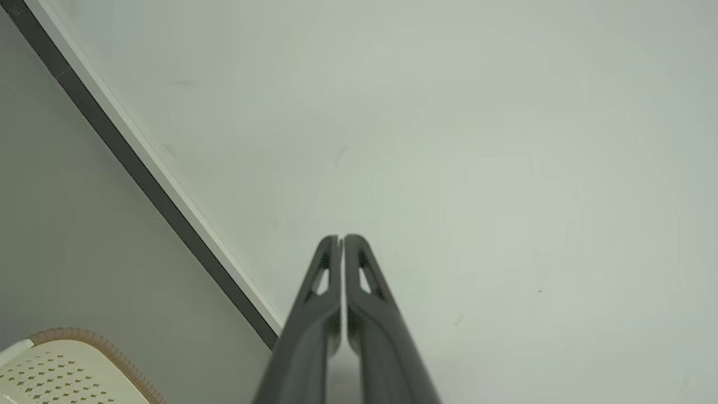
i need the depth for the point at <541, 136>
Give it in millimeters. Digits only.
=> 577
i need the depth for the point at <426, 161>
Give it in millimeters. Digits only.
=> 607
i need the depth for the point at <644, 265>
Give it in millimeters. Digits only.
=> 673
i need the depth for the point at <31, 177>
Give it in millimeters. Digits only.
=> 484
i need the depth for the point at <712, 171>
Give it in millimeters. Digits only.
=> 582
i need the depth for the point at <652, 30>
Give it in millimeters. Digits only.
=> 501
For this image, determine the depth of the point at <550, 304>. Give it in millimeters. Digits only.
=> 732
Between the point at <644, 265> and the point at <652, 30>, how far is it (millimeters)? Digits only.
=> 404
